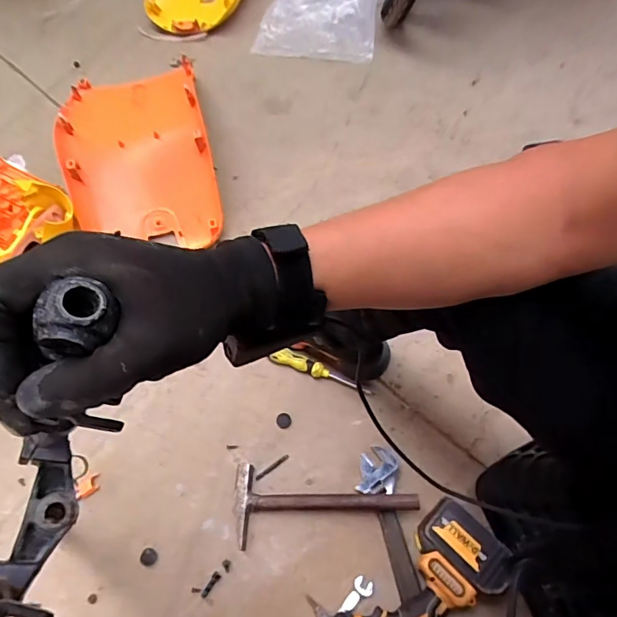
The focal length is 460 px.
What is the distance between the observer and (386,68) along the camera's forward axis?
124.3cm

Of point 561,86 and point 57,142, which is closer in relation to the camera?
point 57,142

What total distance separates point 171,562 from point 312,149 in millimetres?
905

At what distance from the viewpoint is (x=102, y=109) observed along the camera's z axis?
3.528 feet

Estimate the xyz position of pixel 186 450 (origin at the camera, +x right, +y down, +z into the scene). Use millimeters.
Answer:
(-205, 237, 766)

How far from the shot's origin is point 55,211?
0.937 metres

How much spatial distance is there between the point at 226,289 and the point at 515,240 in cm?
18.1

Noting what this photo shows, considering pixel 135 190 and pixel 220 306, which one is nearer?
pixel 220 306

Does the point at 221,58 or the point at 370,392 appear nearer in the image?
the point at 370,392

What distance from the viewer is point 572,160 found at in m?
0.281

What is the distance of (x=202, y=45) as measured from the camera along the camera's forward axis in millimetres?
1324

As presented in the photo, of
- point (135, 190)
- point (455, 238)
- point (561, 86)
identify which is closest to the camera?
point (455, 238)

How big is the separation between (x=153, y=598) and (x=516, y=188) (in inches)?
28.28

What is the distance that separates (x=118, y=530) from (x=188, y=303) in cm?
64.4

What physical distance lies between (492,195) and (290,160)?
0.890 m

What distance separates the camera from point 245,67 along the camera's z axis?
4.263ft

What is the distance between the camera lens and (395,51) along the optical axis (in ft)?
4.120

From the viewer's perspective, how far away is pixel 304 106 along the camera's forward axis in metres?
1.199

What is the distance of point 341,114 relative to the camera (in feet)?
3.979

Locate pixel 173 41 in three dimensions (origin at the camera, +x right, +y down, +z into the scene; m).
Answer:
(-0.401, -0.793, 1.361)

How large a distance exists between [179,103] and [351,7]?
2.293ft

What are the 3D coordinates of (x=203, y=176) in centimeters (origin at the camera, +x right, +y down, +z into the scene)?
(-22.4, -28.2, 97.9)

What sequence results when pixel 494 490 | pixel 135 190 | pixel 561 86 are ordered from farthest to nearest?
pixel 561 86 → pixel 135 190 → pixel 494 490
